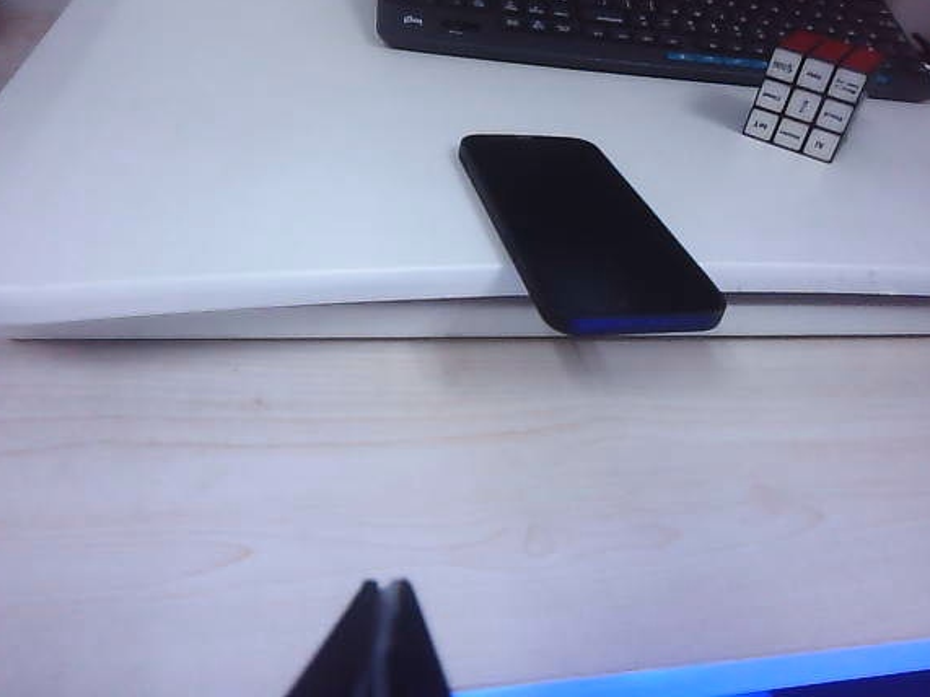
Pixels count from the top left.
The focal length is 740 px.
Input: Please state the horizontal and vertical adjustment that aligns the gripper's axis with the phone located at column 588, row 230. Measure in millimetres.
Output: Right 65 mm and down 55 mm.
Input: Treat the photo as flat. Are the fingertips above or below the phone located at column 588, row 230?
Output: Below.
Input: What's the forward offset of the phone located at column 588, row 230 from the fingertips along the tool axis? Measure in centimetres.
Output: 25.2 cm.
